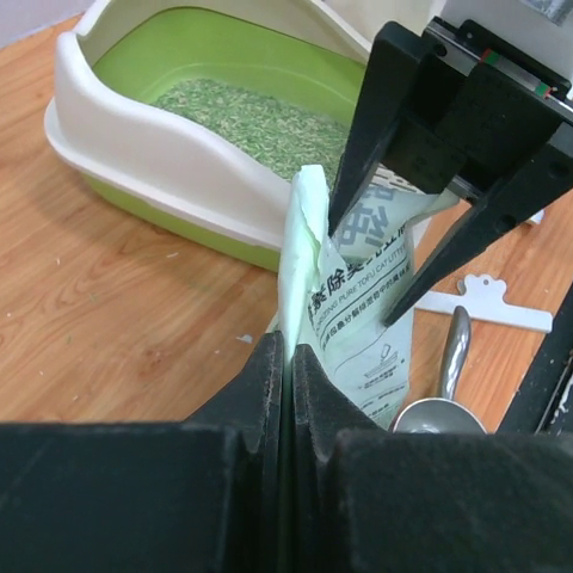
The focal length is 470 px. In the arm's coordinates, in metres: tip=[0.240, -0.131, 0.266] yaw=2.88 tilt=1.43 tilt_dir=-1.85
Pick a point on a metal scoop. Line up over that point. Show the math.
Metal scoop: pixel (441, 414)
Going straight down, the gripper lands at: (288, 348)
Error right in the picture ≈ 0.146 m
Error up in the picture ≈ 0.055 m, ignoring height (the point only appears below the landing spot because of the viewpoint)
Picture right, in the arm's axes = (cos(yaw), sin(yaw)) = (cos(2.88), sin(2.88)) = (-0.966, 0.259)
Picture up, in the arm's axes = (-sin(yaw), cos(yaw)) = (-0.259, -0.966)
Move = error right × picture right + error up × picture up = 0.146 × (-0.966, 0.259) + 0.055 × (-0.259, -0.966) = (-0.155, -0.015) m
Target = tip + move = (0.240, -0.131) + (-0.155, -0.015) = (0.085, -0.146) m
Length of the move = √((-0.155)² + (-0.015)²) = 0.156 m
Lined up to begin with (within 0.02 m)? 0.156 ≥ 0.02, so no
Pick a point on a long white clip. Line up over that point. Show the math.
Long white clip: pixel (482, 291)
Going straight down, the gripper lands at: (288, 348)
Error right in the picture ≈ 0.216 m
Error up in the picture ≈ 0.188 m
Picture right, in the arm's axes = (cos(yaw), sin(yaw)) = (cos(2.88), sin(2.88)) = (-0.966, 0.259)
Picture up, in the arm's axes = (-sin(yaw), cos(yaw)) = (-0.259, -0.966)
Move = error right × picture right + error up × picture up = 0.216 × (-0.966, 0.259) + 0.188 × (-0.259, -0.966) = (-0.257, -0.126) m
Target = tip + move = (0.240, -0.131) + (-0.257, -0.126) = (-0.017, -0.257) m
Length of the move = √((-0.257)² + (-0.126)²) = 0.286 m
Lined up to begin with (within 0.02 m)? 0.286 ≥ 0.02, so no
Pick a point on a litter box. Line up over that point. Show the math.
Litter box: pixel (152, 160)
Going straight down, the gripper lands at: (288, 348)
Error right in the picture ≈ -0.102 m
Error up in the picture ≈ 0.217 m
Picture right, in the arm's axes = (cos(yaw), sin(yaw)) = (cos(2.88), sin(2.88)) = (-0.966, 0.259)
Picture up, in the arm's axes = (-sin(yaw), cos(yaw)) = (-0.259, -0.966)
Move = error right × picture right + error up × picture up = -0.102 × (-0.966, 0.259) + 0.217 × (-0.259, -0.966) = (0.042, -0.236) m
Target = tip + move = (0.240, -0.131) + (0.042, -0.236) = (0.282, -0.367) m
Length of the move = √(0.042² + (-0.236)²) = 0.240 m
Lined up to begin with (within 0.02 m)? 0.240 ≥ 0.02, so no
